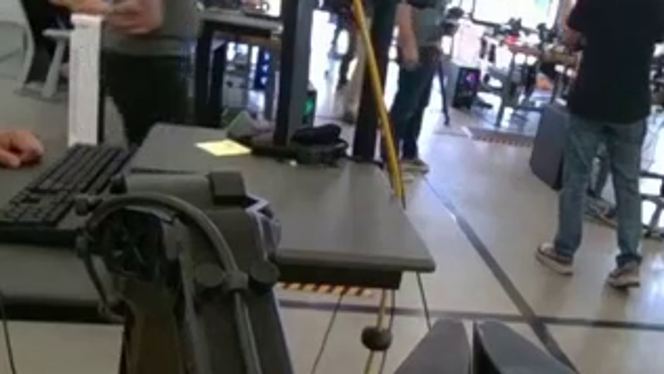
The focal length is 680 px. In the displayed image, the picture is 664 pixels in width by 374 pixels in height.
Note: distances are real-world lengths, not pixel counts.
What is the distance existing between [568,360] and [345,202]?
1.925m

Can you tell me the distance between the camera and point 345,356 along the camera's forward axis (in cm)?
246.7

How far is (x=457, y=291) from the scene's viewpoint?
317.8 centimetres

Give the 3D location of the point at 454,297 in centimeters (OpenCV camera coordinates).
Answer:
(57.2, 51.1, 310.1)

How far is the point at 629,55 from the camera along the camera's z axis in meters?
2.918

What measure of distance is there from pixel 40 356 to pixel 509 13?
443.9 centimetres

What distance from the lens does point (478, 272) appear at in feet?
11.233

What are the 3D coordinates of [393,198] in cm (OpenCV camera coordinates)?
(11.2, 2.1, 120.5)

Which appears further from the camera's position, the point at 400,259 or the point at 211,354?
the point at 400,259

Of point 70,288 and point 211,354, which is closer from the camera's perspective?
point 211,354

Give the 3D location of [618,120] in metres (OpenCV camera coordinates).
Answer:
(1.320, -0.306, 3.032)

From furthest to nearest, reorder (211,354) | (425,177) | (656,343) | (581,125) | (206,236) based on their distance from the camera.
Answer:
(425,177) → (581,125) → (656,343) → (206,236) → (211,354)

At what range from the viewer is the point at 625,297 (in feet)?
10.933

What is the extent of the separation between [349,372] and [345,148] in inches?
47.10

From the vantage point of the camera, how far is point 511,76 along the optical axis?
5241mm

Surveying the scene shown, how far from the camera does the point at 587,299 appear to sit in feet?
10.667

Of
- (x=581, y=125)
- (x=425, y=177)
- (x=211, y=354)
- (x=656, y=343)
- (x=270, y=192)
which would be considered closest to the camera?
(x=211, y=354)

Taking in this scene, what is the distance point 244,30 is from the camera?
3.336 meters

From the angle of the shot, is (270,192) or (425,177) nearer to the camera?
(270,192)

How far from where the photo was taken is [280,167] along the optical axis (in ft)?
4.218

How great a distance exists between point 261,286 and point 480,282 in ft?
10.163

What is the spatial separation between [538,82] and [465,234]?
2.339 meters

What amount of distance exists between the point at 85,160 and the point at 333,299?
5.479ft
